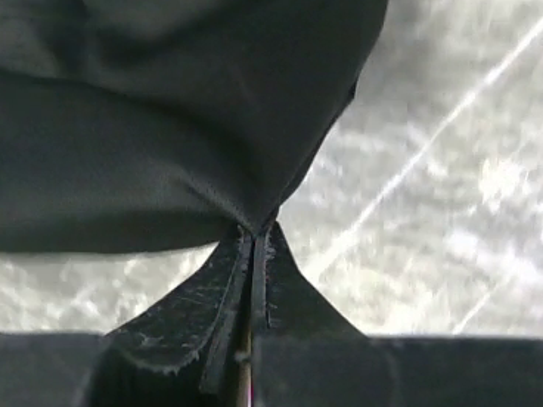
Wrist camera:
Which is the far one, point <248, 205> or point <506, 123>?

Point <506, 123>

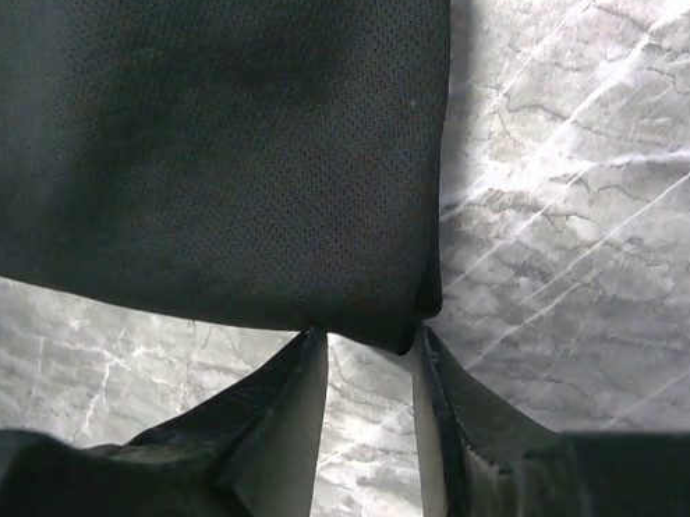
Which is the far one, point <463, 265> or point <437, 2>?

Point <463, 265>

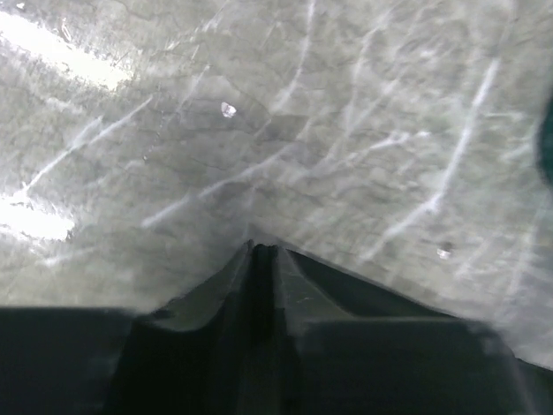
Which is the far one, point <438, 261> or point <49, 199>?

Point <438, 261>

